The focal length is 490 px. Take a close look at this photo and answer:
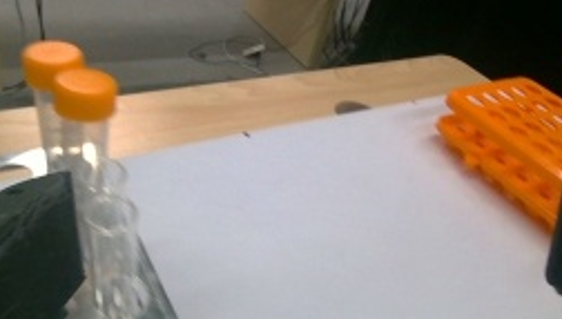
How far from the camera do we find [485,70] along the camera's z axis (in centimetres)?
134.2

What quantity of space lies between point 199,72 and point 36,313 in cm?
180.2

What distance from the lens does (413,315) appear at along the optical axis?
28.3 cm

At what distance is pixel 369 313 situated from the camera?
27.5cm

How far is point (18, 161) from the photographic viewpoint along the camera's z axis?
202 millimetres

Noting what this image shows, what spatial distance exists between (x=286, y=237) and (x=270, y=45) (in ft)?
6.239

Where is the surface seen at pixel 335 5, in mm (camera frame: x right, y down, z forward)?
(206, -584, 1877)

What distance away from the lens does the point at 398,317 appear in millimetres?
279

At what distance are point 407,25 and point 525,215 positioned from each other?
1.204m

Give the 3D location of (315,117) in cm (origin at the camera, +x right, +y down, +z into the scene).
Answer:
(3.2, -4.0, 46.6)

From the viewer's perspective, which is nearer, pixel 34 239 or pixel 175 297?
pixel 34 239

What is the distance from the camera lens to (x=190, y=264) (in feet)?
0.890

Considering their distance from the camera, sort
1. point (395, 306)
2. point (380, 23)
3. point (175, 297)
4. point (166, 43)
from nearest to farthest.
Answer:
point (175, 297), point (395, 306), point (380, 23), point (166, 43)

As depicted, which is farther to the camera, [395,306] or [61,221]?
[395,306]

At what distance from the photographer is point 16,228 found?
0.230 ft

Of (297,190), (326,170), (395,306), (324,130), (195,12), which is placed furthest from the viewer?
(195,12)

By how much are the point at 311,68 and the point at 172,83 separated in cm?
58.9

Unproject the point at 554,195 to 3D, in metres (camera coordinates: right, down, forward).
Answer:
(0.209, 0.028, 0.377)

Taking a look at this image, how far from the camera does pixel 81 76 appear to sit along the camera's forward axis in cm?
16.6

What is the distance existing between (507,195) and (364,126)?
13.0 cm

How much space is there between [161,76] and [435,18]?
0.938m

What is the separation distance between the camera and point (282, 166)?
36.3cm

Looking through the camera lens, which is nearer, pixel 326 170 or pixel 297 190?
pixel 297 190
